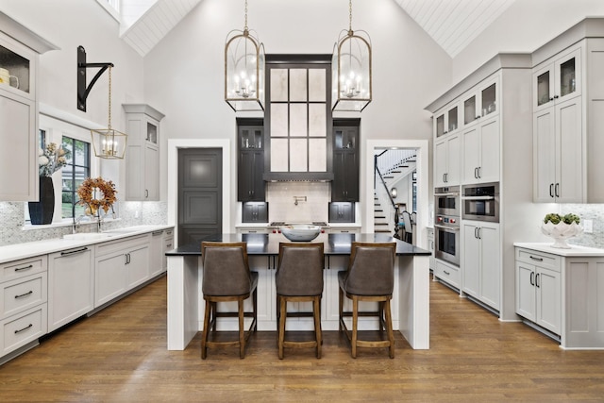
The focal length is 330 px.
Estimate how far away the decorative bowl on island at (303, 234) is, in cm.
320.3
